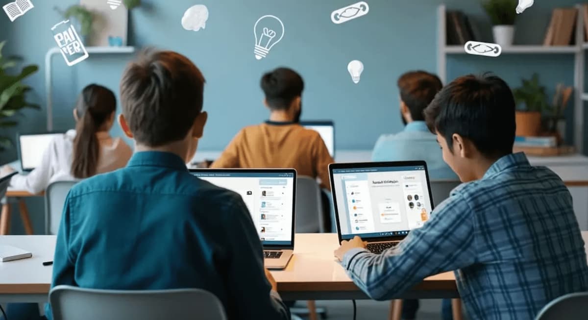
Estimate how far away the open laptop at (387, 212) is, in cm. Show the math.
Edges: (333, 205), (433, 205)
Real size: about 31.1 cm
Size in the image = 433 - 333 = 100 px
Focal length: about 730 px
Distance = focal length * real size / size in the image = 730 * 31.1 / 100 = 227.0 cm
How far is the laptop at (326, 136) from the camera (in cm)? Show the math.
Edges: (300, 120), (334, 156)
Real size: about 31.5 cm
Size in the image = sqrt((334 - 300)^2 + (156 - 120)^2) = 50 px
Distance = focal length * real size / size in the image = 730 * 31.5 / 50 = 459.9 cm
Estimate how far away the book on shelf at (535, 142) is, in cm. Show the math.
Edges: (514, 141), (557, 142)
Real size: about 27.0 cm
Size in the image = sqrt((557 - 514)^2 + (142 - 141)^2) = 43 px
Distance = focal length * real size / size in the image = 730 * 27.0 / 43 = 458.4 cm
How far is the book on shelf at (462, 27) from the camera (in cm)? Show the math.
Edges: (457, 10), (457, 45)
Real size: about 23.2 cm
Size in the image = 45 - 10 = 35 px
Distance = focal length * real size / size in the image = 730 * 23.2 / 35 = 483.9 cm
